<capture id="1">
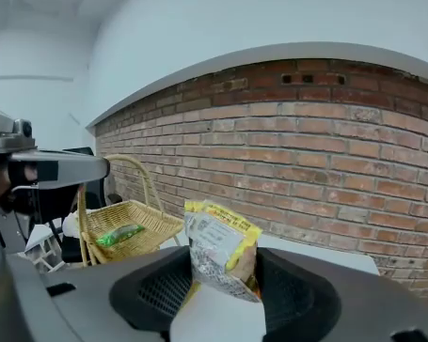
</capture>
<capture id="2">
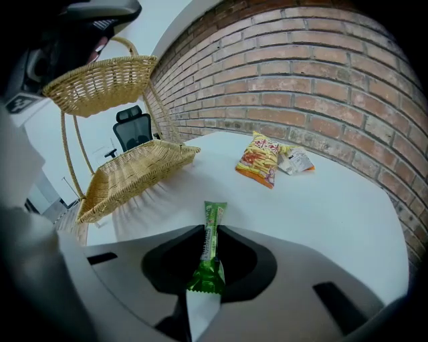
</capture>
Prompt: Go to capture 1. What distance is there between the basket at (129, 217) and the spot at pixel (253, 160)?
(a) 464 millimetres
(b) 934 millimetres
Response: (a)

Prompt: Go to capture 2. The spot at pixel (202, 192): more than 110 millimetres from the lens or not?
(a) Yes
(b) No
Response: (a)

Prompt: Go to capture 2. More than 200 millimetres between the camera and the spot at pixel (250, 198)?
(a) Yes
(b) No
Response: (b)

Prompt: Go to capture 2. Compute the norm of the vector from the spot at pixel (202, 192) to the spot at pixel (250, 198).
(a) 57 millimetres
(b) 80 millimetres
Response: (b)

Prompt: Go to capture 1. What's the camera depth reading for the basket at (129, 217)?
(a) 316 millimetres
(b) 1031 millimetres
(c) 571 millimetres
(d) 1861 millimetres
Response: (a)

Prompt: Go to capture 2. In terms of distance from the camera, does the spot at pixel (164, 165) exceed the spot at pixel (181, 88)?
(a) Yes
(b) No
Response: (b)

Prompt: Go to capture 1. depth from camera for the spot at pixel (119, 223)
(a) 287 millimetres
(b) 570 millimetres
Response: (a)

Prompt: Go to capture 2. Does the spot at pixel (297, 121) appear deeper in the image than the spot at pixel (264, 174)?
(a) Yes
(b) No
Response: (a)

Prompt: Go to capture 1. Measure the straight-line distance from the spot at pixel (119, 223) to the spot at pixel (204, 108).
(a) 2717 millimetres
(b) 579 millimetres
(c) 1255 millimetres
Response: (b)

